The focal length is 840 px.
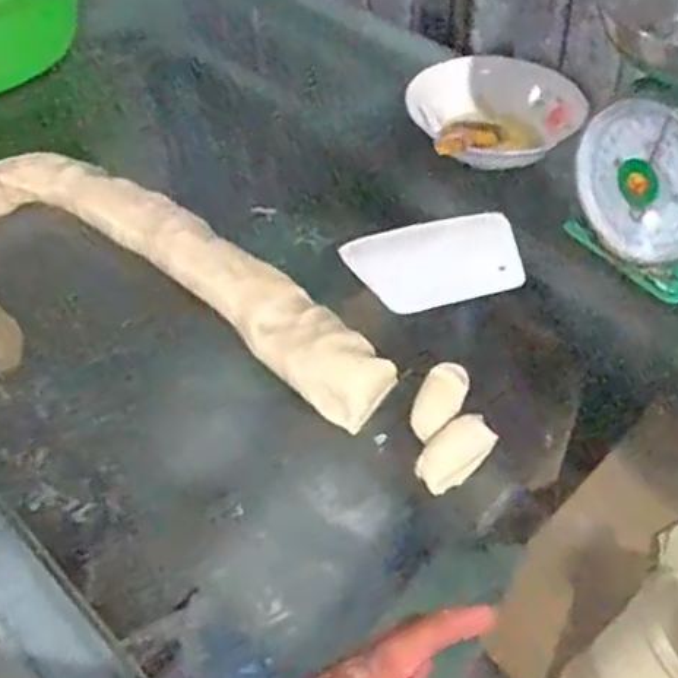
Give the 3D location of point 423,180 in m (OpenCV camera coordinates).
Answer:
(0.116, -0.216, 1.122)

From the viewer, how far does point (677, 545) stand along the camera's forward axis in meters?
1.07

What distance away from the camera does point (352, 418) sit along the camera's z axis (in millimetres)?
598

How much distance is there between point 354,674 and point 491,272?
14.86 inches

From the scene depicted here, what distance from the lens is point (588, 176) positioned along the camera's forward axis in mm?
683

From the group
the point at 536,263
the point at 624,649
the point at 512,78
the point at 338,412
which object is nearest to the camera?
the point at 338,412

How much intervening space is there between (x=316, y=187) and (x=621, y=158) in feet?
1.99

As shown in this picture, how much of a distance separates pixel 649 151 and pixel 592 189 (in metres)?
0.06

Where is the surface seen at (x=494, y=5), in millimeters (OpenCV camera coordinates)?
(201, -431, 1038)

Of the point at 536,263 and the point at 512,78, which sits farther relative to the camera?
the point at 536,263

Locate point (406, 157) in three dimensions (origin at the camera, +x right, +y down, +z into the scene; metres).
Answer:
(0.097, -0.255, 1.155)

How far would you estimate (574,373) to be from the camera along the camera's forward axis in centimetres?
112.6

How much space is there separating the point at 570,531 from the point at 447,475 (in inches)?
25.48

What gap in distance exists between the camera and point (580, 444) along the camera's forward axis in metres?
1.13

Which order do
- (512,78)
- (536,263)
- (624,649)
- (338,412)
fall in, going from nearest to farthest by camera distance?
1. (338,412)
2. (512,78)
3. (624,649)
4. (536,263)

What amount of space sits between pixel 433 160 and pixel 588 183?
441 millimetres

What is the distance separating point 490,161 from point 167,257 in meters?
0.29

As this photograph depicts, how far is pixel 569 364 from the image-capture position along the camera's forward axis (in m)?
1.12

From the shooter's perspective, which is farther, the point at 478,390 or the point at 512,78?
the point at 478,390

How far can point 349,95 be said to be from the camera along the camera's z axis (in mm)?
1128

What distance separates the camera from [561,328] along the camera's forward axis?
1.11m

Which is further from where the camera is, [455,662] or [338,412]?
[455,662]

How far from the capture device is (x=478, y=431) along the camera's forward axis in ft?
1.85
